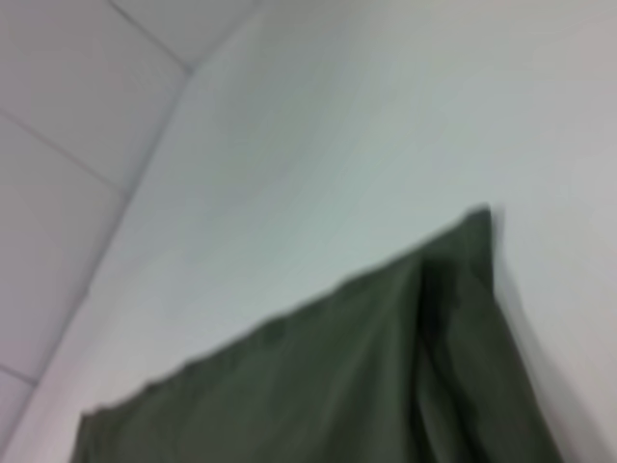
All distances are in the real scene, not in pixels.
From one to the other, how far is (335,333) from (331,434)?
7.3 centimetres

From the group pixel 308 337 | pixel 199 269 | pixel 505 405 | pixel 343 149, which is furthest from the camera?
pixel 199 269

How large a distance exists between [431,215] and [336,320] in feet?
0.317

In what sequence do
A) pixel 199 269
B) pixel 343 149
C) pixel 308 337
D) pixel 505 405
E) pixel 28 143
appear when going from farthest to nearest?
1. pixel 28 143
2. pixel 199 269
3. pixel 343 149
4. pixel 308 337
5. pixel 505 405

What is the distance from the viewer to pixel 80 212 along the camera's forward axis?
111.6 centimetres

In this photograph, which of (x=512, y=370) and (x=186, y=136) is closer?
(x=512, y=370)

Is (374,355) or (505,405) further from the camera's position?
(374,355)

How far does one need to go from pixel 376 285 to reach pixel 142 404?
29.2 centimetres

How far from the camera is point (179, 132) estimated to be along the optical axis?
1.148 metres

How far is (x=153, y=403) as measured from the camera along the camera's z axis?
1.767 ft

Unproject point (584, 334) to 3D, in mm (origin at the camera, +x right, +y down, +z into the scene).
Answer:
(124, 46, 270)

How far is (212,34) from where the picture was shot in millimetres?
1258

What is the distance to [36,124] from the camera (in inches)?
43.29

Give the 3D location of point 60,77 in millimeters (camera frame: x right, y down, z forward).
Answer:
(-494, -306, 1150)

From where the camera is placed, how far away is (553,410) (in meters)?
0.259

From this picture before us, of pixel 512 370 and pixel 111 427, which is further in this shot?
pixel 111 427

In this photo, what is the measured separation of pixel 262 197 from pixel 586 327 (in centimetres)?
42.6

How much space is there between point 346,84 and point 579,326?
422 millimetres

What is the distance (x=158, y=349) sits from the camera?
643 millimetres

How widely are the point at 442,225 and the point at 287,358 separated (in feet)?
0.486

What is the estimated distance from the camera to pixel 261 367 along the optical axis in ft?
1.463

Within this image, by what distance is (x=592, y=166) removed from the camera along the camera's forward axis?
0.314m

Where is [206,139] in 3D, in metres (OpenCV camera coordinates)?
(-0.177, -0.157, 0.968)
